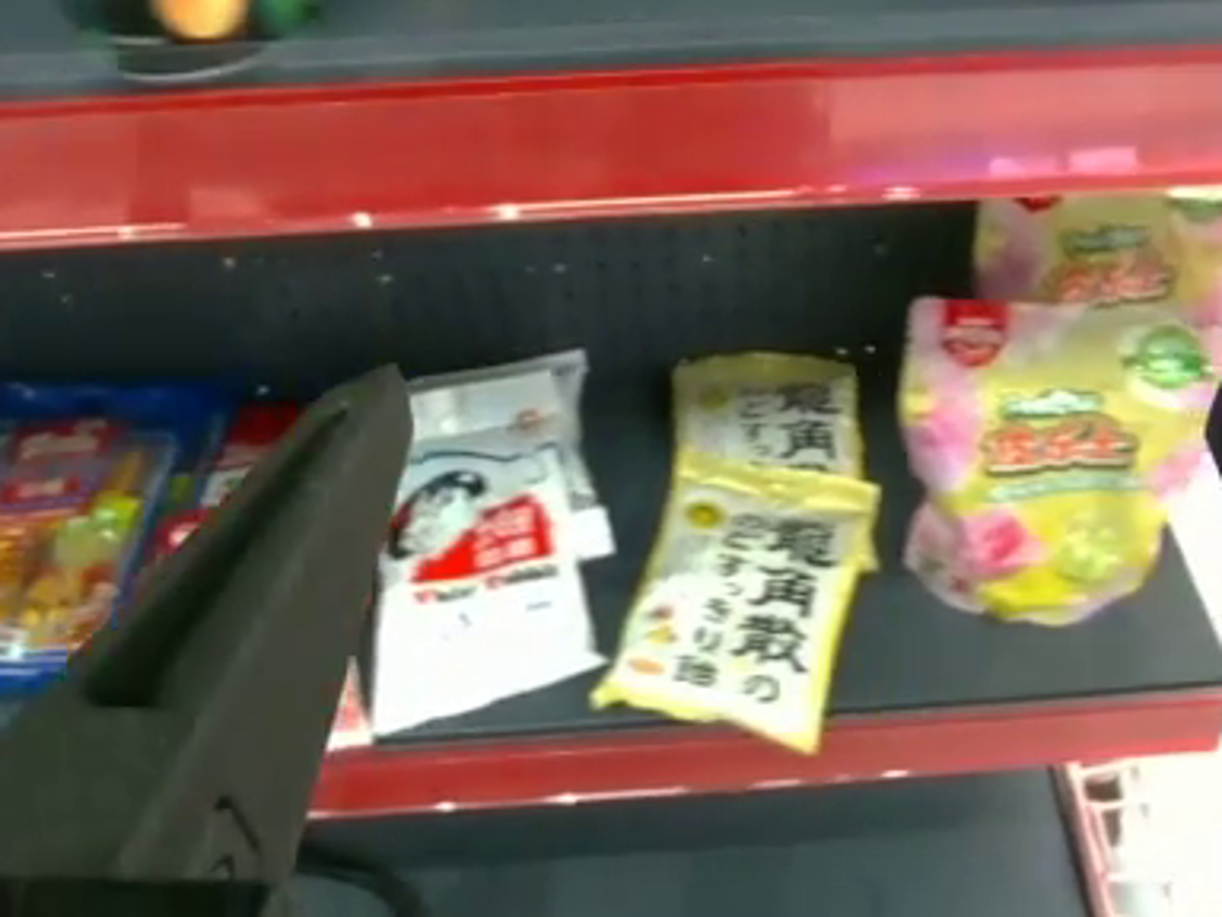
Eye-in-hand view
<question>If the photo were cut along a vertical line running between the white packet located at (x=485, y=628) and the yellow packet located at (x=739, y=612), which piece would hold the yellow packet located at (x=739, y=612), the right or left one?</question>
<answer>Right.</answer>
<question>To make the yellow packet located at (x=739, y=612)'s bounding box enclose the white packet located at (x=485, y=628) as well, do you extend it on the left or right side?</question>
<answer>Left.</answer>
